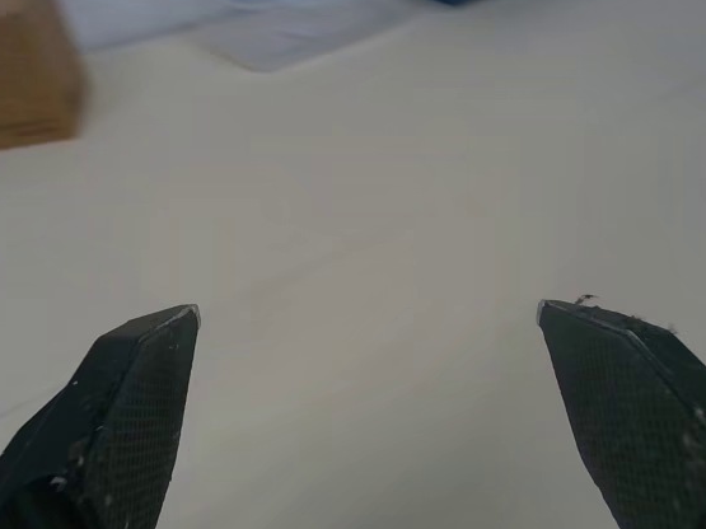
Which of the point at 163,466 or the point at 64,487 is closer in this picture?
the point at 64,487

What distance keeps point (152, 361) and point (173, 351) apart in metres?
0.010

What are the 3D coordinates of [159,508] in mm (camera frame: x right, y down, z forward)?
(-30, 38, 75)

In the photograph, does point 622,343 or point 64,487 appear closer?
point 64,487

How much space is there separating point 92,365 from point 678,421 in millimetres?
78

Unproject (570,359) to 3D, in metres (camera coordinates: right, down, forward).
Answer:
(0.039, 0.017, 0.090)

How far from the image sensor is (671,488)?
64 mm

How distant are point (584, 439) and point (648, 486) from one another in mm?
17

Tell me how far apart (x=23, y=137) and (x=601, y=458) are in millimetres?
469

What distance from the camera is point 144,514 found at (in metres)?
0.068

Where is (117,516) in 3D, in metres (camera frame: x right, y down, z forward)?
(-0.030, 0.032, 0.061)

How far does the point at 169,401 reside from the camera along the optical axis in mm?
81

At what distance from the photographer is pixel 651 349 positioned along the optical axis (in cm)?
7.1

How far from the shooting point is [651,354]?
2.77 inches

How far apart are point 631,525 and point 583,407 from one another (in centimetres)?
1.9

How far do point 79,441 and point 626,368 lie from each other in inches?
2.93

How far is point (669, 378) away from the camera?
66 mm

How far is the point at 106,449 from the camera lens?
59 millimetres

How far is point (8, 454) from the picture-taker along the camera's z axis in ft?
0.186

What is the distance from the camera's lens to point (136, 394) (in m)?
0.067
